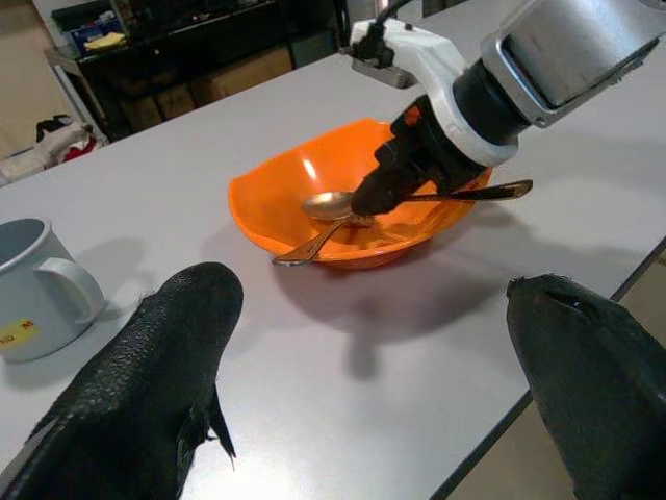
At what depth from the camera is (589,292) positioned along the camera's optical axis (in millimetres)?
79

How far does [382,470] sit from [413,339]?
3.21 inches

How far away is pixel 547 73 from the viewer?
0.588ft

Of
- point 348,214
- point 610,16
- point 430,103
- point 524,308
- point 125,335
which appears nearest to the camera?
point 125,335

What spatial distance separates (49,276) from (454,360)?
0.272m

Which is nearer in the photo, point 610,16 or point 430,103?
point 610,16

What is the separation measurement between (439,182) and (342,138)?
0.158m

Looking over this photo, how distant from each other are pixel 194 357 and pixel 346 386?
7.45 inches

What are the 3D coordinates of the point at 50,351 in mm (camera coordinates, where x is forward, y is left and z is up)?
(311, 211, -74)

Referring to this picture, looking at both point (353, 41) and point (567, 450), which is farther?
point (353, 41)

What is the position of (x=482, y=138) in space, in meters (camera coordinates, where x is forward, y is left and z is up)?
(0.211, -0.072, 0.056)

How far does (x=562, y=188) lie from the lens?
0.363 metres

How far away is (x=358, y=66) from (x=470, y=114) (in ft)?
0.267

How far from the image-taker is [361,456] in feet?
0.718

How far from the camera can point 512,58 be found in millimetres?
187

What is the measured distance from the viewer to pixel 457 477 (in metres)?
0.203

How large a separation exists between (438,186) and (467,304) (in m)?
0.083

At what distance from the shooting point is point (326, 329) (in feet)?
0.936

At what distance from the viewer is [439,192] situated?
261 mm

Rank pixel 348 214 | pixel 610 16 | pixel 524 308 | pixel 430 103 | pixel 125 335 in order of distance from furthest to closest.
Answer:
pixel 348 214
pixel 430 103
pixel 610 16
pixel 524 308
pixel 125 335

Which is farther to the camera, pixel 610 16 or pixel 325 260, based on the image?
pixel 325 260

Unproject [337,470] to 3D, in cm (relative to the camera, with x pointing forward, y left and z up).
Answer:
(21.6, 0.0, -11.2)

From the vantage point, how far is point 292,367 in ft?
0.879
